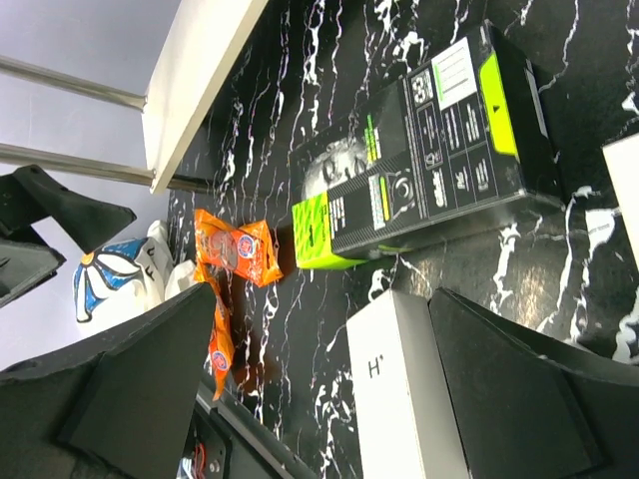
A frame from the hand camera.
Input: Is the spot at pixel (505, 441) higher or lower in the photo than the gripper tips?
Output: lower
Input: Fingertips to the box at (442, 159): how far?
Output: approx. 11.5 centimeters
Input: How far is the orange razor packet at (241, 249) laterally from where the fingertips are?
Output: 8.9 centimeters to the left
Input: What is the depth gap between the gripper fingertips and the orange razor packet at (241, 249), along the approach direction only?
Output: approx. 19.5 centimeters
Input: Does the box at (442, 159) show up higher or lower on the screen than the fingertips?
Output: higher
